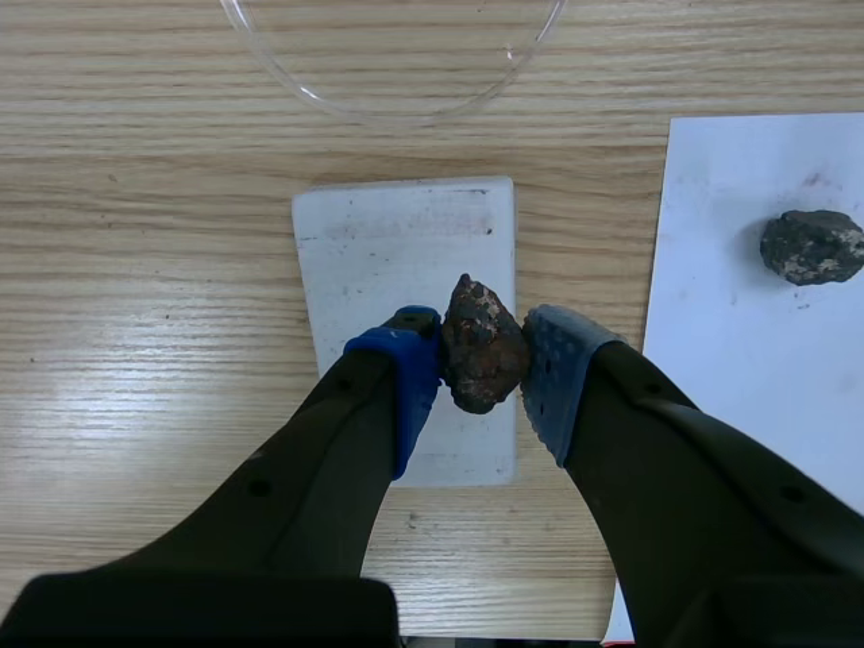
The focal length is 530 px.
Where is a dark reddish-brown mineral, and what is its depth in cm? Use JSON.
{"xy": [488, 357], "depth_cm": 12.6}
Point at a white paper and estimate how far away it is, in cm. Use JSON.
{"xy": [766, 351], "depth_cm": 16.5}
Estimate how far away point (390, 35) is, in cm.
13.6
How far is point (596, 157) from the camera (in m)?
0.14
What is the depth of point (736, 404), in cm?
17.2
